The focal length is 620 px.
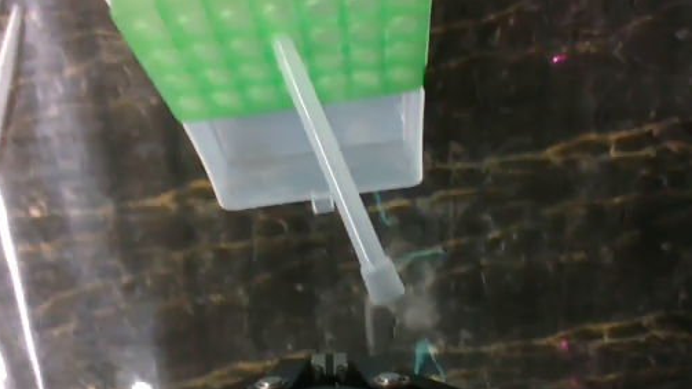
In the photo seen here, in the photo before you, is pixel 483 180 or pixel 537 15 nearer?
pixel 537 15

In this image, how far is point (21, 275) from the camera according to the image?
0.430 metres

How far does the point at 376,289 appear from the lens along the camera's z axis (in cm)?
26.0

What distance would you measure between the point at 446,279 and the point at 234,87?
0.231m

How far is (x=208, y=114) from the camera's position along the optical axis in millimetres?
297

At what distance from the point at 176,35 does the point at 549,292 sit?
32.3 cm

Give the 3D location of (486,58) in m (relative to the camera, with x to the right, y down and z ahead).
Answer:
(0.087, -0.084, 0.387)

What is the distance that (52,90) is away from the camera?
384 millimetres

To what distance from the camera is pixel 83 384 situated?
465 mm

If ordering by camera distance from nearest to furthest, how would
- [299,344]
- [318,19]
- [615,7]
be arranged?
1. [318,19]
2. [615,7]
3. [299,344]

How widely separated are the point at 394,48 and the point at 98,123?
8.57 inches

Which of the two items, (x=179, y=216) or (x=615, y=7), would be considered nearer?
(x=615, y=7)

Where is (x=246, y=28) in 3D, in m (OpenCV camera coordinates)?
(-0.039, -0.066, 0.245)

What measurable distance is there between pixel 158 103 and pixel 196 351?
0.185m

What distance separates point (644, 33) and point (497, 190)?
130 millimetres

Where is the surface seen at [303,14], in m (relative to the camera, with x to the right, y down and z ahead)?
(-0.017, -0.070, 0.242)

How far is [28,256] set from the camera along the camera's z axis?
1.393 feet

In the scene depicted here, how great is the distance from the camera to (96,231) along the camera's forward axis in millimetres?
420

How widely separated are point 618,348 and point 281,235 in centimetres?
26.5

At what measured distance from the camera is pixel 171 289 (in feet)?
1.436

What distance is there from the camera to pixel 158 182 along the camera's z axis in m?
0.409

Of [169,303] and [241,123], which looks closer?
[241,123]

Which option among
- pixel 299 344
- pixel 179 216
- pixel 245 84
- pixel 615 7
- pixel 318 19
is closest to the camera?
pixel 318 19
